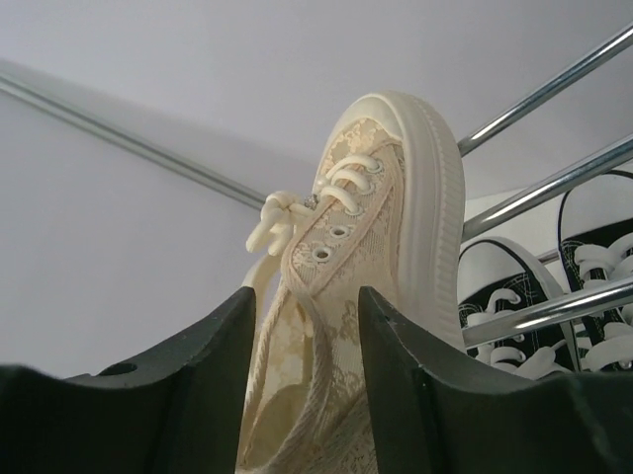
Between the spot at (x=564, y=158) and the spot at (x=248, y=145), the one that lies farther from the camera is the spot at (x=248, y=145).
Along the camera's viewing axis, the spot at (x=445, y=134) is 192 mm out.
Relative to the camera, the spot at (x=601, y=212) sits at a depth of 266 mm.
